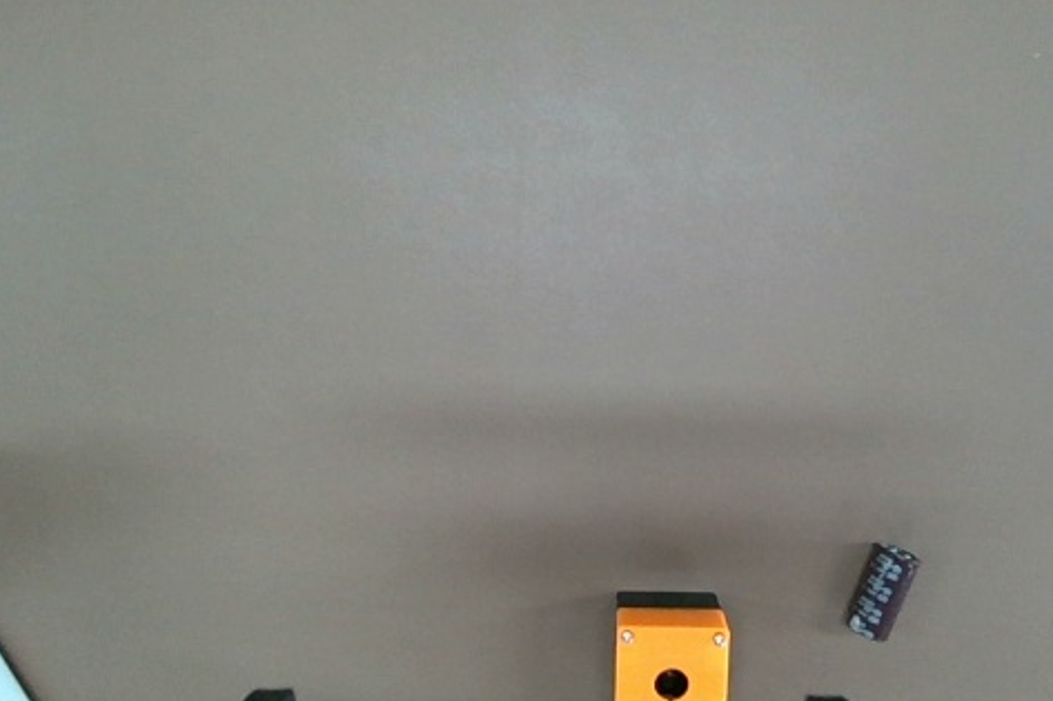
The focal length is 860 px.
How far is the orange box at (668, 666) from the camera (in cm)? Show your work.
Physical span ~ 7.3 cm
Endpoints: (614, 665), (728, 668)
Apparent span = sqrt((728 - 614)**2 + (668 - 665)**2) = 114 px
Distance from the camera = focal length * physical span / apparent span = 860 * 7.3 / 114 = 55.1 cm
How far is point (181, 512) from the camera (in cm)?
59.5
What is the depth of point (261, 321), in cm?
57.5
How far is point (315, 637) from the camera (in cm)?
61.0
